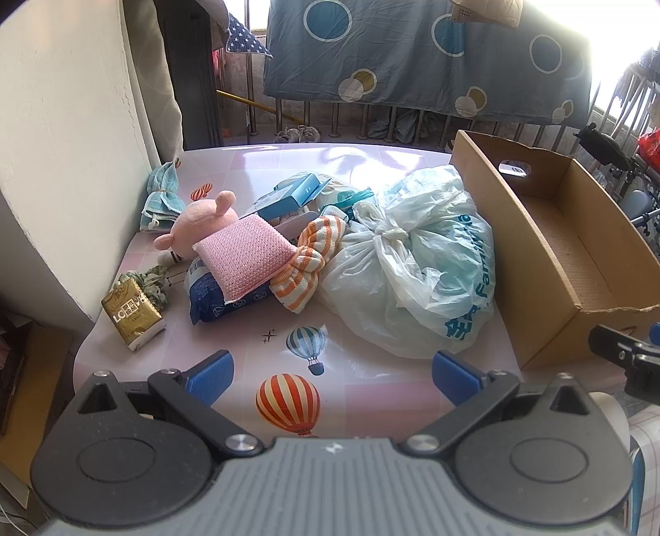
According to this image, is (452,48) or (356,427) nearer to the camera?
(356,427)

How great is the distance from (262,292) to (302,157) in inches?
13.41

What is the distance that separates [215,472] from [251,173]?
550mm

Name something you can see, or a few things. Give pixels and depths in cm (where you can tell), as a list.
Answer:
- orange striped cloth (309, 260): 31.5 cm
- wall (70, 136)
- gold tissue pack (132, 313): 28.9 cm
- teal cloth (161, 198): 42.7 cm
- pink plush toy (198, 223): 33.8 cm
- pink table (256, 182): 51.2 cm

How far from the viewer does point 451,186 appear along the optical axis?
1.131 feet

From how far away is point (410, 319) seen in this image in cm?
29.0

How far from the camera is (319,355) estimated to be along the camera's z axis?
0.999 feet

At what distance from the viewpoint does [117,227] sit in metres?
0.384

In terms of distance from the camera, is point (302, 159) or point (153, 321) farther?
point (302, 159)

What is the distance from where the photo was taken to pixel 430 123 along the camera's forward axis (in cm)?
141.1

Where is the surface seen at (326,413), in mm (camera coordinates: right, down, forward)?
(-6, 123, 267)

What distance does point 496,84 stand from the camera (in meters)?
1.112

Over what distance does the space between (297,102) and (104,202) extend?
133.2 centimetres

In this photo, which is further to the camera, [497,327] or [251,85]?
[251,85]

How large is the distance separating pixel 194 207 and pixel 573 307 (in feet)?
1.390

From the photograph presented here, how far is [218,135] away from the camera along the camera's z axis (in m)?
0.880

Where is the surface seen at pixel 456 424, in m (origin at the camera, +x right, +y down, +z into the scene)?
(0.031, 0.035, 0.066)

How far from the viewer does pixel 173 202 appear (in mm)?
433
